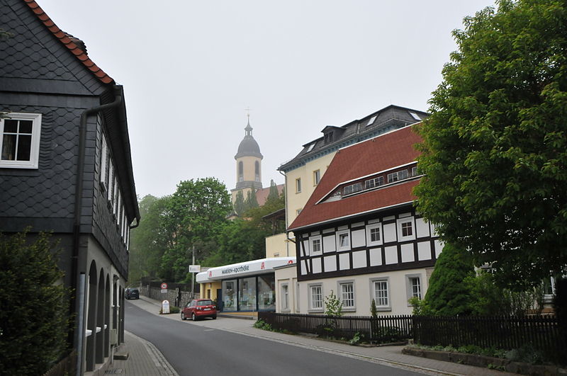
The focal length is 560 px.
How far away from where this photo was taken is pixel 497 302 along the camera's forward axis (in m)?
16.2

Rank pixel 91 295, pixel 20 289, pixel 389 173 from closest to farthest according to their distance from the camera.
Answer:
pixel 20 289, pixel 91 295, pixel 389 173

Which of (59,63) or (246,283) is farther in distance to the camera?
(246,283)

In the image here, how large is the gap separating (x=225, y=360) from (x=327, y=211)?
13758mm

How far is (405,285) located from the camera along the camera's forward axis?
2420 centimetres

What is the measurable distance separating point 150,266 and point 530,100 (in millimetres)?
69235

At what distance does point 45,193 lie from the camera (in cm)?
1038

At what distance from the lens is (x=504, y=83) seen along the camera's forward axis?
1175cm

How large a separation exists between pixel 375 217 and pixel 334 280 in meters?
4.19

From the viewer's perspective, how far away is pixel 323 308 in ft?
94.3

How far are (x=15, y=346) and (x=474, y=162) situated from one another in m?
8.68

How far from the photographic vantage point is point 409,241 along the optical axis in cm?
2439

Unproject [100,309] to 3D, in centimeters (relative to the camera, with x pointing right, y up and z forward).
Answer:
(-490, -324, 1507)

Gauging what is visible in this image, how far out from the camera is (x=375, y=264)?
25875 mm

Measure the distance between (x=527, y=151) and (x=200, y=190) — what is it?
193 ft

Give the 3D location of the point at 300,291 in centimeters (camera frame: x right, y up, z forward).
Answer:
(94, -562, 3059)

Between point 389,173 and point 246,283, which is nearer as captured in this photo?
point 389,173

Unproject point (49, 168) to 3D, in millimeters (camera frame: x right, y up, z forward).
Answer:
(-4372, 357, 10516)

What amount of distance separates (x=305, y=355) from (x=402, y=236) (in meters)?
9.03

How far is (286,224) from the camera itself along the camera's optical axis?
5078cm

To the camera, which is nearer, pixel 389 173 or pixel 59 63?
pixel 59 63

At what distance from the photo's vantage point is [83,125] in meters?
10.8

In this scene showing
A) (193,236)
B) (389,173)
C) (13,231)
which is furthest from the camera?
(193,236)
